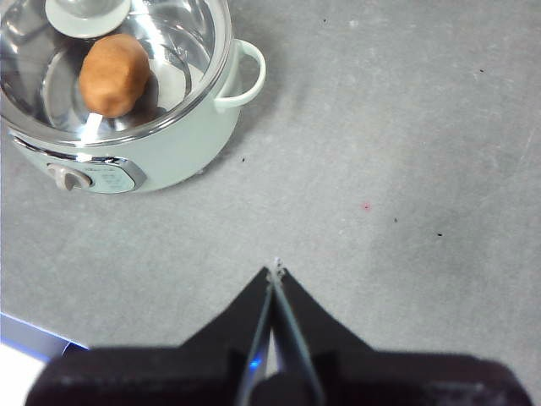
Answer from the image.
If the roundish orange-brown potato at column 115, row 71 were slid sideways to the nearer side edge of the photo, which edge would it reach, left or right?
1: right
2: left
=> 2
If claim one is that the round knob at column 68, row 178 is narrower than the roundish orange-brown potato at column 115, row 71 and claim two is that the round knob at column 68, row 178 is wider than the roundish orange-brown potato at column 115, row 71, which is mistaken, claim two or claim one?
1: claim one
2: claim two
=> 2
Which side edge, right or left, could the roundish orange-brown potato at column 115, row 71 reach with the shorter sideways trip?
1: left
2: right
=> 1
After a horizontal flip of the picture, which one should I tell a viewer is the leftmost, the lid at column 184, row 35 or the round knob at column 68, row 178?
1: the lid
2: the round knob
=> 1
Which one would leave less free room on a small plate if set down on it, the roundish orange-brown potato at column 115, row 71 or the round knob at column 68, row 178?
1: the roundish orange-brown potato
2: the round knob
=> 1
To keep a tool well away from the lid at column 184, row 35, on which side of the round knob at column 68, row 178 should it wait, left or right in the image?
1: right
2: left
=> 2
